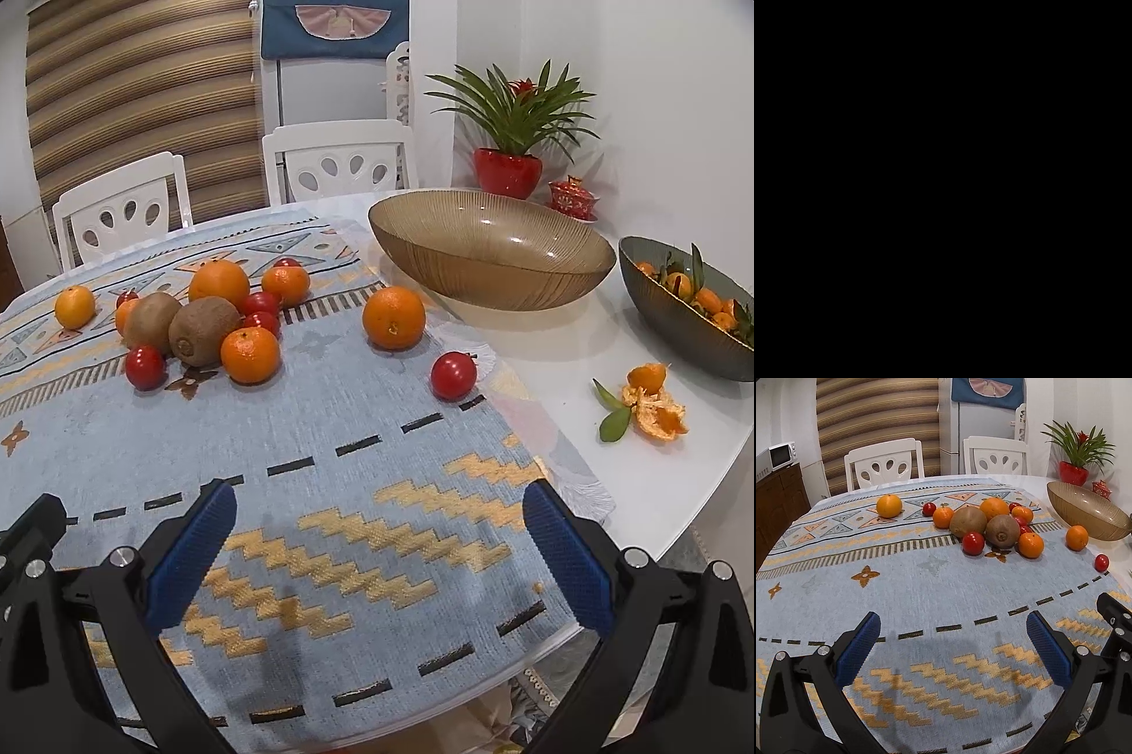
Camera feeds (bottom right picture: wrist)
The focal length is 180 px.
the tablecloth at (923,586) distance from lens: 8.6 inches.
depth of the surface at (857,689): 4.8 inches.
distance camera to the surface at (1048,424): 21.6 inches.
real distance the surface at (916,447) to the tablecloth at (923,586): 28.3 inches.
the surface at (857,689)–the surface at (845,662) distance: 3.8 inches.
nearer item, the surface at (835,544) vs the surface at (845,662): The surface at (845,662).
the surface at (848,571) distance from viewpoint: 9.5 inches.
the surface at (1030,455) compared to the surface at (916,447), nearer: The surface at (916,447).
